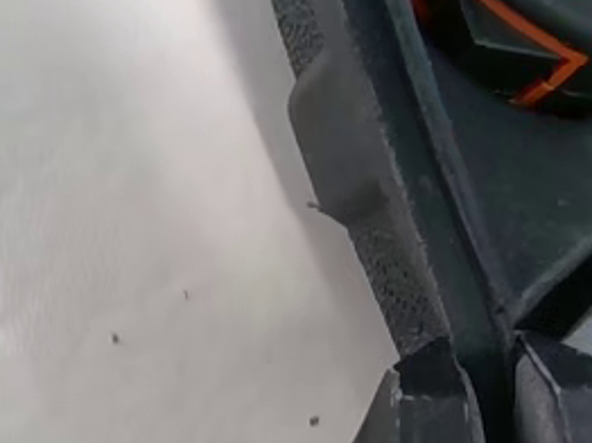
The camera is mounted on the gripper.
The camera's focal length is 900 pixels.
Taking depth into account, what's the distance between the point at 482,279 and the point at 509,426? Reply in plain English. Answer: The real-world distance between the point at 482,279 and the point at 509,426 is approximately 1.6 cm.
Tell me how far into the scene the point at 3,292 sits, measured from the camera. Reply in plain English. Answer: The scene depth at the point at 3,292 is 11.3 cm.
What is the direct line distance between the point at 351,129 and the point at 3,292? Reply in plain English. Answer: Taking depth into account, the point at 351,129 and the point at 3,292 are 4.8 cm apart.
